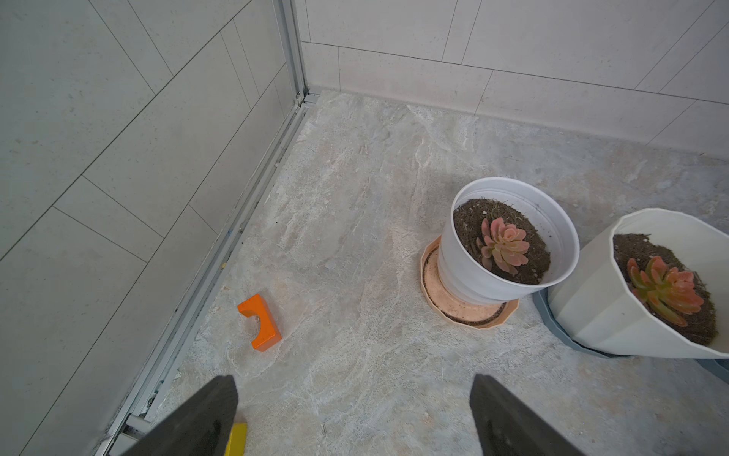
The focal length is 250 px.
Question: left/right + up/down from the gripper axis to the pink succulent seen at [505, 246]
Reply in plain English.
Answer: To center the pink succulent seen at [505, 246] on the tool axis, the gripper moves 16.8 centimetres to the right and 4.6 centimetres down.

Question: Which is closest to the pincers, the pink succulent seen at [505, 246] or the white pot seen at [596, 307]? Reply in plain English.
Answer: The answer is the pink succulent.

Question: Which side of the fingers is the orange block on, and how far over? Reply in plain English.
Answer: Roughly 12.9 centimetres to the left for the orange block.

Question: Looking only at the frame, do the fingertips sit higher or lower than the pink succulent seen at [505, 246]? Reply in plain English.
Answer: In the frame, the fingertips appear lower than the pink succulent seen at [505, 246].

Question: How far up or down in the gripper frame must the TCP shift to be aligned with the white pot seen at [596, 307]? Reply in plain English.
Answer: For the arm to point straight at the white pot seen at [596, 307], its up/down shift in the gripper's own frame is 9.1 centimetres down.

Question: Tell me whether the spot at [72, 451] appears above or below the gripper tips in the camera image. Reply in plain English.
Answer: The spot at [72, 451] appears below the gripper tips in the camera image.

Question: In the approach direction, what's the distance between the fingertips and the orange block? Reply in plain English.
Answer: Approximately 18.8 centimetres.

